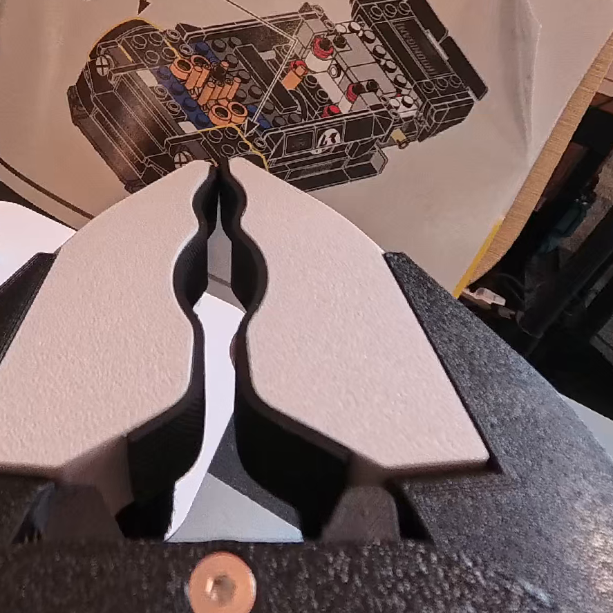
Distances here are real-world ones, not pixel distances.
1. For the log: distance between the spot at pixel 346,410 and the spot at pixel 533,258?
212.7 cm
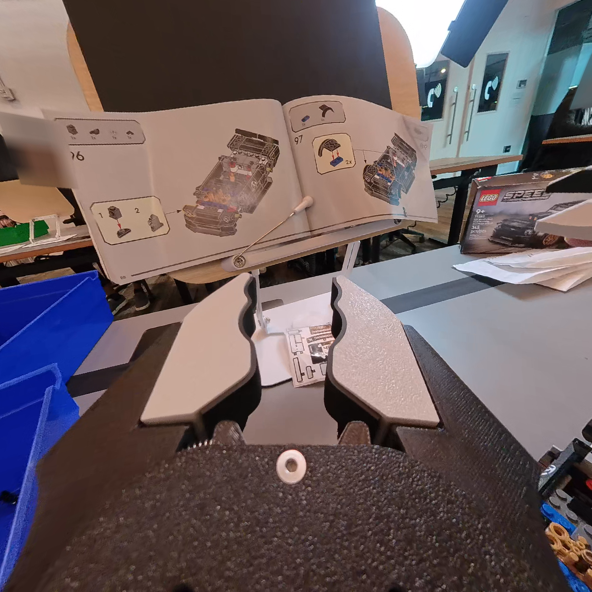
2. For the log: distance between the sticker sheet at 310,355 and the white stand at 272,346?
6.8 cm
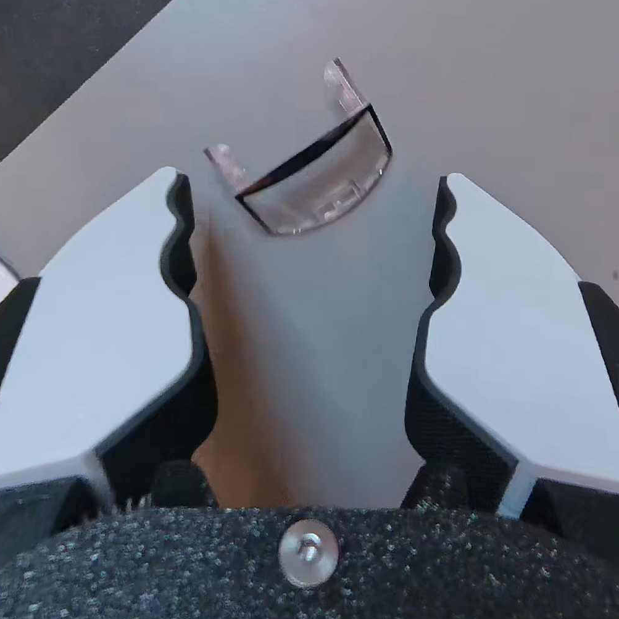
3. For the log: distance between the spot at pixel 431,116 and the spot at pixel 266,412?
11.1 cm
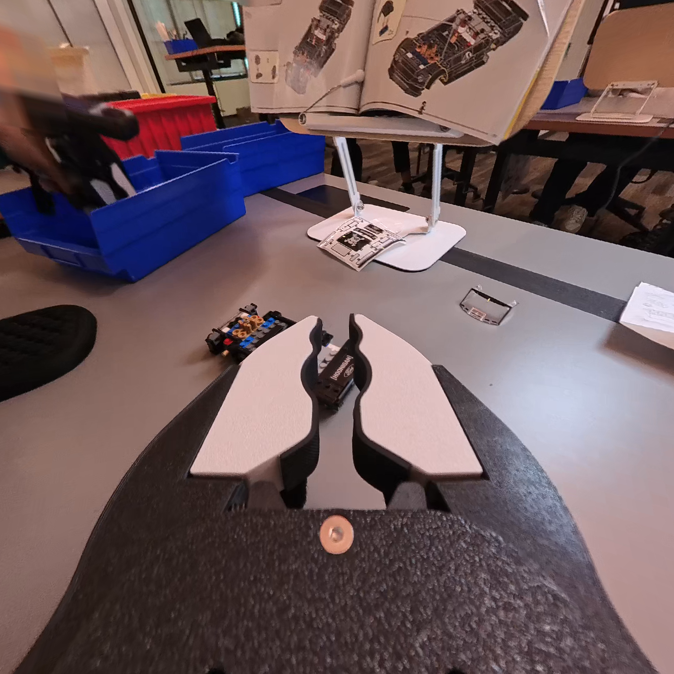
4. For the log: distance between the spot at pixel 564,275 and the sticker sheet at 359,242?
26.8 cm
